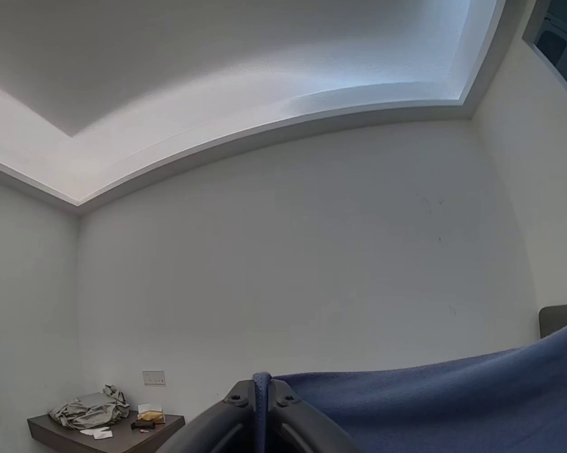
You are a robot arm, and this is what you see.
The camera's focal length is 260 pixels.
estimated depth of point (x=232, y=186) (meters): 1.60
deeper of point (x=230, y=176) and point (x=320, y=318): point (x=230, y=176)
3D distance between point (x=187, y=350) and point (x=479, y=192) (meters): 2.06
measured depth of point (x=84, y=307) (meters): 1.52
Euclidean point (x=230, y=176)–point (x=320, y=318) (meters): 1.04
